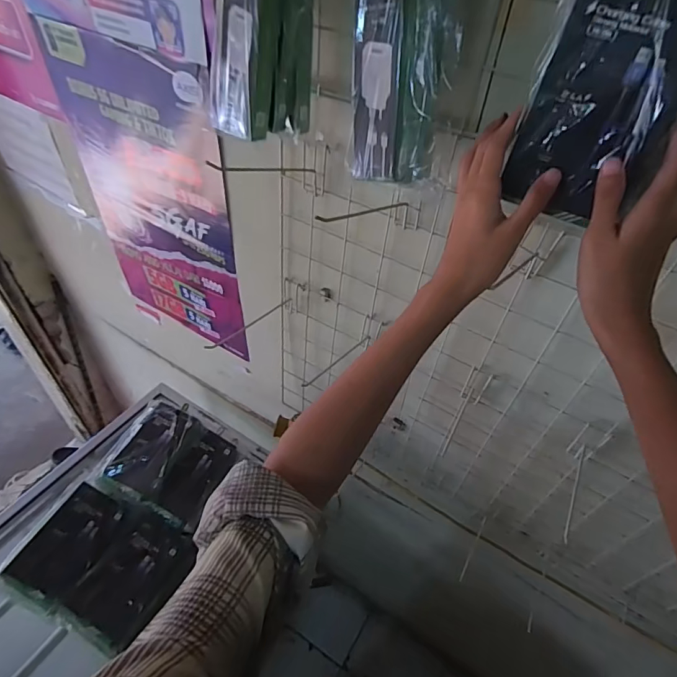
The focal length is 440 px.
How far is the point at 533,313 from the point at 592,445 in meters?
0.217

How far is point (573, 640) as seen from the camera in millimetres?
1353

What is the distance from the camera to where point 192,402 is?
125.5cm

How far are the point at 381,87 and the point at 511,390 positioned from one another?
43.5 centimetres

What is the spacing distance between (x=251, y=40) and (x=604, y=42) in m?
0.290

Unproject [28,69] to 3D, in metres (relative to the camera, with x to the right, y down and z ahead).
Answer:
(-0.573, -0.497, 0.823)

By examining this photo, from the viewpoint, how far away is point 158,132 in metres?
0.718

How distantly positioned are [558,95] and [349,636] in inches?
67.40

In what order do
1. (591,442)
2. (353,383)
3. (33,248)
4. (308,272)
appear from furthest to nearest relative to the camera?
(33,248) > (308,272) > (591,442) > (353,383)

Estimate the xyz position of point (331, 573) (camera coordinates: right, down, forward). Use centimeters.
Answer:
(-2.6, 86.0, 160.0)

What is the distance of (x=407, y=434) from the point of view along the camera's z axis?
82.1 centimetres

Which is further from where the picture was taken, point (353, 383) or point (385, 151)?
point (385, 151)

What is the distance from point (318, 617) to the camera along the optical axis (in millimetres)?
1551

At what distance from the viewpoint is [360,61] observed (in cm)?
37.6

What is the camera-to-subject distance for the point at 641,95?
293 mm

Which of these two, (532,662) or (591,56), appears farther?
(532,662)

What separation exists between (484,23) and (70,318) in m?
1.540

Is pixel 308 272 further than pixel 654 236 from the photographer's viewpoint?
Yes

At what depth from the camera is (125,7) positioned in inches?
23.80

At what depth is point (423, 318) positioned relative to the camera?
1.148 ft

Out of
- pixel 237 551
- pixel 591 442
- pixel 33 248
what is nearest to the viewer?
pixel 237 551

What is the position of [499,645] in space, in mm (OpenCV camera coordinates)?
(584, 1116, 1584)

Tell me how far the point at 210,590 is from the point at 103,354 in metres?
1.511
